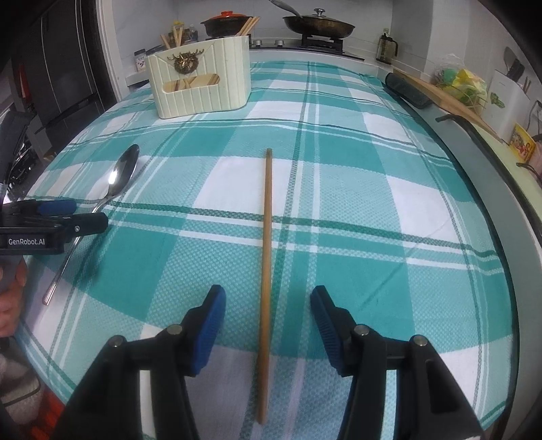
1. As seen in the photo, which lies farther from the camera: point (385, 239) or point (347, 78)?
point (347, 78)
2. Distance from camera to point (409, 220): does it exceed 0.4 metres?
No.
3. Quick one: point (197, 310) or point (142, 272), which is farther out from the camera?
point (142, 272)
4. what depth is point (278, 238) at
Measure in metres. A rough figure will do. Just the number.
0.15
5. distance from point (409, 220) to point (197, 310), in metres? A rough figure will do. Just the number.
0.18
